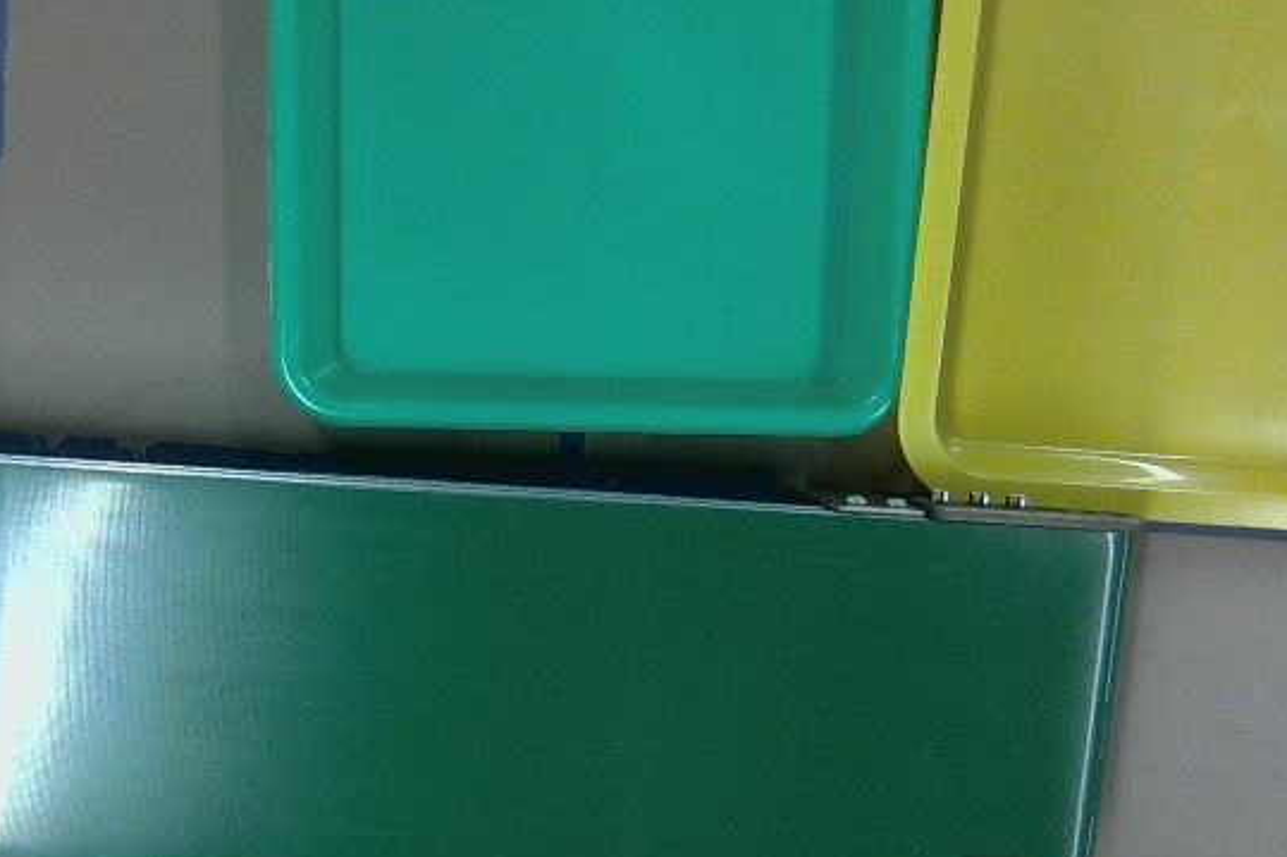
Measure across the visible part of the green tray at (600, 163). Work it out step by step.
True size ≈ 24.9 cm
Edges: (273, 176), (918, 176)
Size in pixels = 918 - 273 = 645 px
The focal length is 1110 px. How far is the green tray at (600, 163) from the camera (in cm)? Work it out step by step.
Depth = focal length * true size / size in pixels = 1110 * 24.9 / 645 = 42.9 cm
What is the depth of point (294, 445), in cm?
46.8
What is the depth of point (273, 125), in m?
0.430
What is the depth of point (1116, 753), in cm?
48.7
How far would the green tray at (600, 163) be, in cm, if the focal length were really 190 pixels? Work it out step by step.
Depth = focal length * true size / size in pixels = 190 * 24.9 / 645 = 7.3 cm
